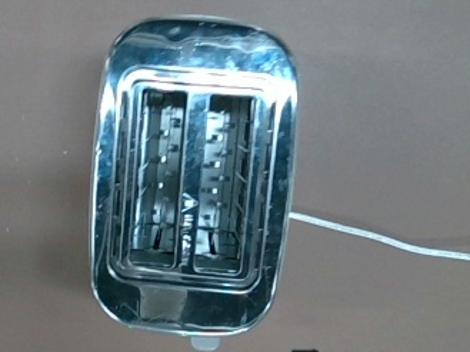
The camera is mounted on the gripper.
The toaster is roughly 15.5 cm across.
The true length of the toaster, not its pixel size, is 24.9 cm.
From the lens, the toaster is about 43.2 cm away.
